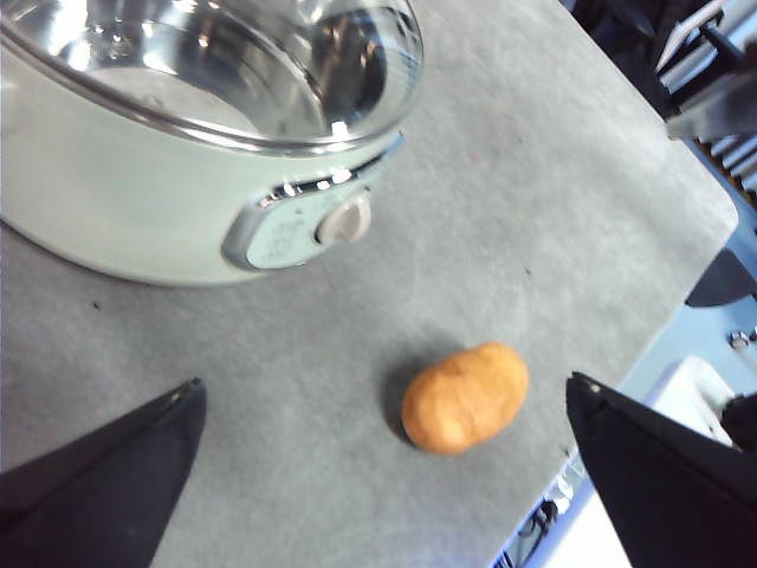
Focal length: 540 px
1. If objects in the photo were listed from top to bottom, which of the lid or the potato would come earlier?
the lid
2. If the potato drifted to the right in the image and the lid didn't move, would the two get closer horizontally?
no
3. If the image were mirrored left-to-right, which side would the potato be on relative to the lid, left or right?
left
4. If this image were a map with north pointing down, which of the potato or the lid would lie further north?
the potato
